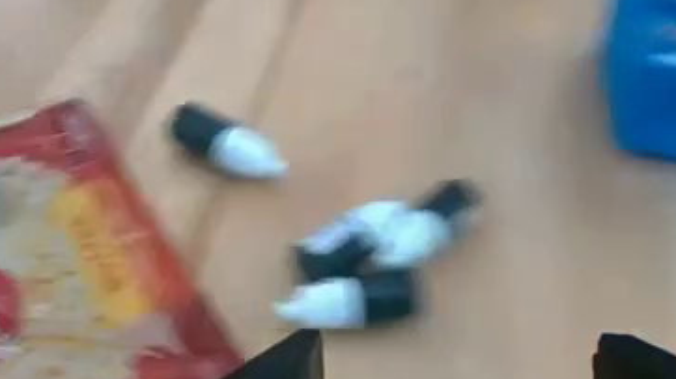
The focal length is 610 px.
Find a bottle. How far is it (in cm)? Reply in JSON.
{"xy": [217, 140], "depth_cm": 23.7}
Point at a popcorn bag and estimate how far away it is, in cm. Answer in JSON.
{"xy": [10, 331], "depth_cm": 17.6}
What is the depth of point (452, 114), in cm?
28.5
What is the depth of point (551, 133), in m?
0.288
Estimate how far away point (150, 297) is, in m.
0.191
